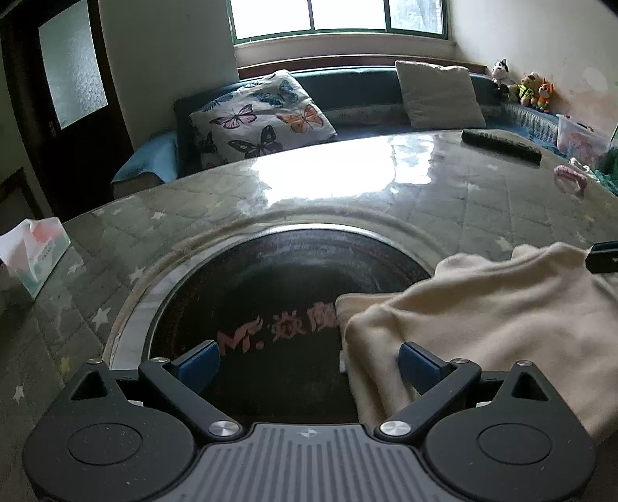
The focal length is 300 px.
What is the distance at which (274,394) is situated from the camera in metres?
0.163

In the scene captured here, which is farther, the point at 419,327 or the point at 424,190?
the point at 424,190

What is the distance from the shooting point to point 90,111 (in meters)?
1.568

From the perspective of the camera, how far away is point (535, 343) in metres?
0.133

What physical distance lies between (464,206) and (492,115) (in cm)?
210.3

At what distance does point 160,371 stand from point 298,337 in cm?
12.3

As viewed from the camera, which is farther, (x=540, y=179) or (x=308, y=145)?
(x=308, y=145)

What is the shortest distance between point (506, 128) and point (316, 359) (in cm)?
214.5

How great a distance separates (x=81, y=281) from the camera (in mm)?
269

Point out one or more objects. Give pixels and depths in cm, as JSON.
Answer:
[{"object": "table", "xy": [347, 184], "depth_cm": 35.3}, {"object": "butterfly pillow", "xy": [264, 117], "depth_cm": 131.5}, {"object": "cloth", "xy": [490, 319], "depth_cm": 15.9}, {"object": "dark round plate", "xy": [268, 287], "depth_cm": 23.5}]

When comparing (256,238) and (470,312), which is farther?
(256,238)

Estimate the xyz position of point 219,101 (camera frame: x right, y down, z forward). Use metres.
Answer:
(-0.463, -0.788, 1.344)

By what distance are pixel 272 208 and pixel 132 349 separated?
0.685 ft

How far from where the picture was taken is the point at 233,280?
246 mm

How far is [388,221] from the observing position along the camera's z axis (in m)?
0.287

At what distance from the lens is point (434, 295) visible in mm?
177

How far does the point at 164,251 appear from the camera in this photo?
0.954ft

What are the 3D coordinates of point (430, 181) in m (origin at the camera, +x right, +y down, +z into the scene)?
(0.154, -0.090, 0.344)
